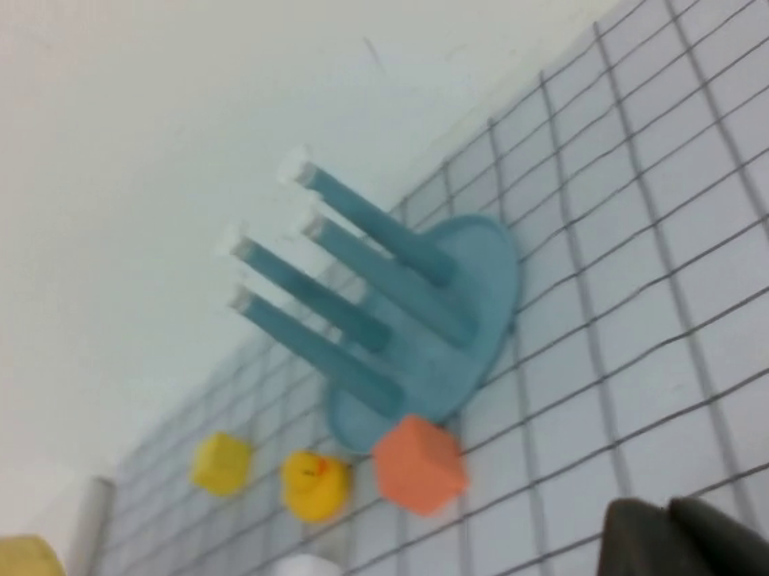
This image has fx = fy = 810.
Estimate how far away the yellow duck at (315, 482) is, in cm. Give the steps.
Physical size: about 4.0 cm
Endpoints: (315, 455), (315, 521)
Size in the image = 521 - 455 = 66 px
Depth = focal length * physical size / size in the image = 810 * 4.0 / 66 = 49.1 cm
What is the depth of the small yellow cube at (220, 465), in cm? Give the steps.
Physical size: about 4.8 cm
Endpoints: (213, 494), (229, 435)
Size in the image = sqrt((229 - 213)^2 + (494 - 435)^2) = 61 px
Depth = focal length * physical size / size in the image = 810 * 4.8 / 61 = 63.7 cm
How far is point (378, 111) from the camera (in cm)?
58.6
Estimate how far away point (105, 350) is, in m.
0.778
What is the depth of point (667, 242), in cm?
39.5
